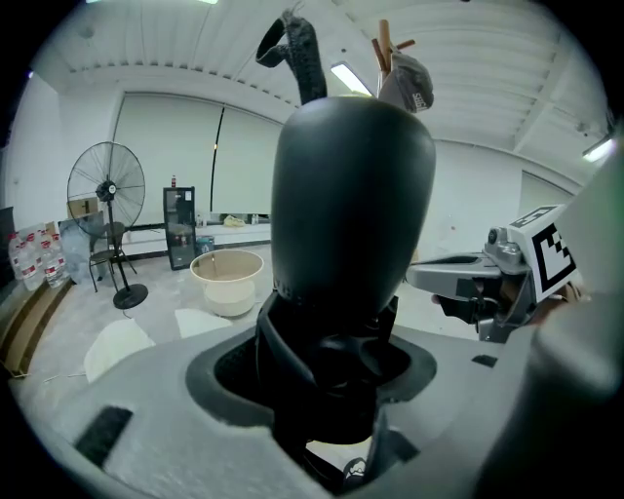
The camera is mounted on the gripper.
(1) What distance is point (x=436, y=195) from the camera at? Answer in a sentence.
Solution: It's roughly 2.23 m from the lens.
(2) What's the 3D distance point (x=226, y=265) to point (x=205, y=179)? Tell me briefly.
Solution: Close to 1.80 m.
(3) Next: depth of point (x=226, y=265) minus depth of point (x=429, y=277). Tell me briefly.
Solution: About 1.27 m further away.
